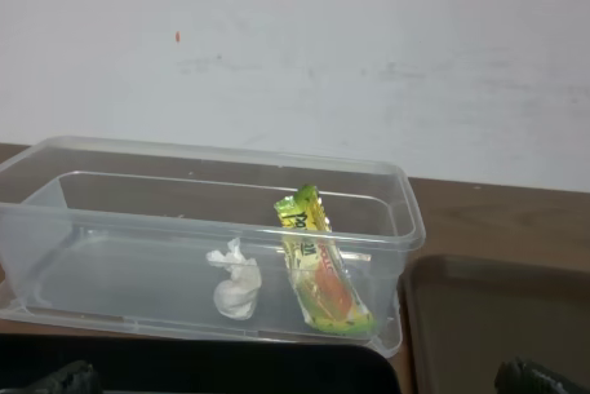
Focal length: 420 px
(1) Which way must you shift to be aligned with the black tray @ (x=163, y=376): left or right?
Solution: My answer: left.
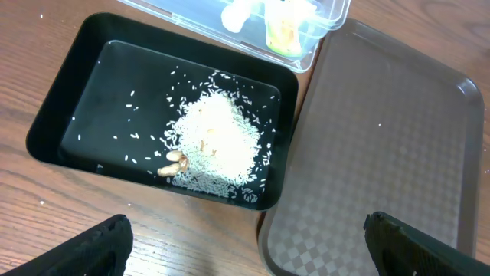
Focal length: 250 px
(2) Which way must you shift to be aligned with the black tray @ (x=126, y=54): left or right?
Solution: My answer: left.
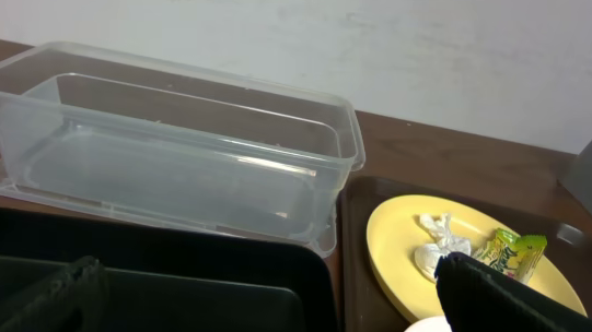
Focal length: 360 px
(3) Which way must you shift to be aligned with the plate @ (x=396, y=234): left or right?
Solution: My answer: right.
